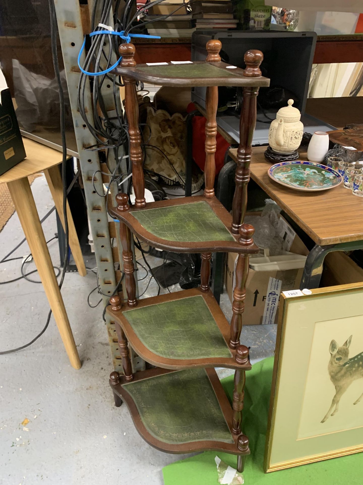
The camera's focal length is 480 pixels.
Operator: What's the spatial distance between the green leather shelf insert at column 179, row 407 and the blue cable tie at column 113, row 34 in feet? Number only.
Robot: 3.7
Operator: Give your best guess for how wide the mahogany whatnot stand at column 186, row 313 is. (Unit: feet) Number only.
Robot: 1.1
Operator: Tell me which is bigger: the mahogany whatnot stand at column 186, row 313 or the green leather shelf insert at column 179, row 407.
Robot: mahogany whatnot stand
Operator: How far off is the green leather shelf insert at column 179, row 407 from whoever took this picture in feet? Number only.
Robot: 5.2
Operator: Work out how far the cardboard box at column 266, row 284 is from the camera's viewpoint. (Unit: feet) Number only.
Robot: 6.3
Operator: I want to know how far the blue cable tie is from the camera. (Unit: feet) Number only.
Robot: 4.1
